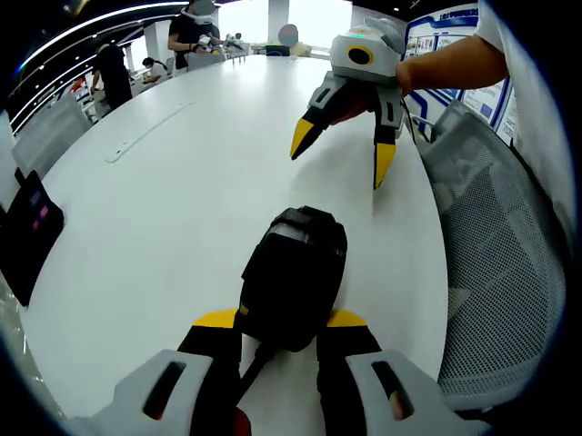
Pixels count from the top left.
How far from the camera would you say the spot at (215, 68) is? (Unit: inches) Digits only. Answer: 32.7
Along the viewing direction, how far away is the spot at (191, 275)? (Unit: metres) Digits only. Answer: 0.162
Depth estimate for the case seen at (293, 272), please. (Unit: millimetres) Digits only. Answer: 79
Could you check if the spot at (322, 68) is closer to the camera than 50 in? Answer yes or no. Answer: Yes
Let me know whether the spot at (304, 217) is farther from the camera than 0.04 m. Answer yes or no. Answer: Yes
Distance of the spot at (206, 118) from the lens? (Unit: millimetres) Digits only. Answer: 353
